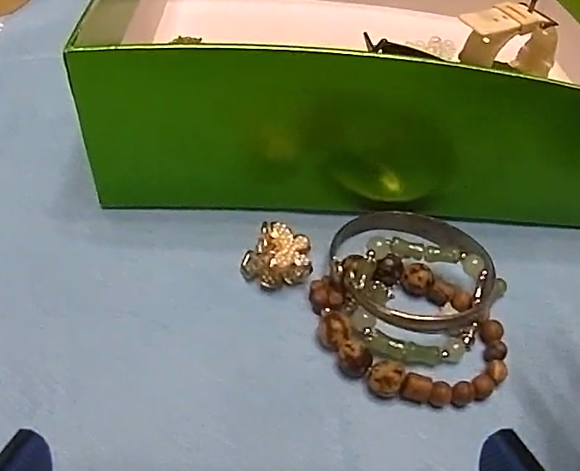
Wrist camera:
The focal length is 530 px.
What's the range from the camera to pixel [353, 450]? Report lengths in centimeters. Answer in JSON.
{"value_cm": 14.9}

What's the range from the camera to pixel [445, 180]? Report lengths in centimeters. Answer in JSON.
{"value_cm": 19.7}

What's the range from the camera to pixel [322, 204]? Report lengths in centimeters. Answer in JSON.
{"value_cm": 20.5}

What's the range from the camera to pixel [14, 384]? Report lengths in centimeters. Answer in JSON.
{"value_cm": 15.0}

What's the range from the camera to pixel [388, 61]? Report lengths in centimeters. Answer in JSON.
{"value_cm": 15.6}

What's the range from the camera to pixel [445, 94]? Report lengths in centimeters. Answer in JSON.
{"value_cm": 16.6}

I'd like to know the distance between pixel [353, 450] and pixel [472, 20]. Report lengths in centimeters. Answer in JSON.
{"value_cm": 19.9}

